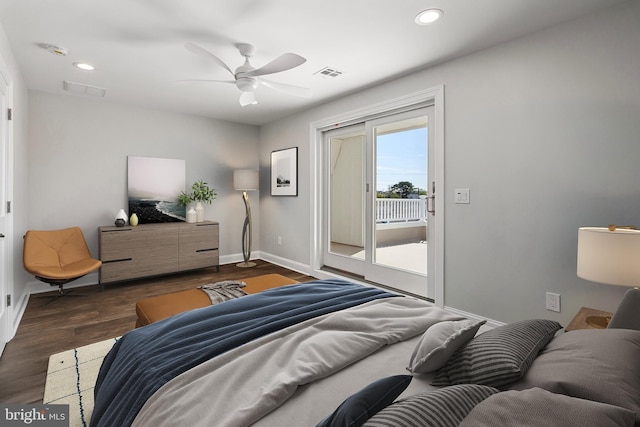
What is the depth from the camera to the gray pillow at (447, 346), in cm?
108.9
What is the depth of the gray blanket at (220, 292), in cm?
240.6
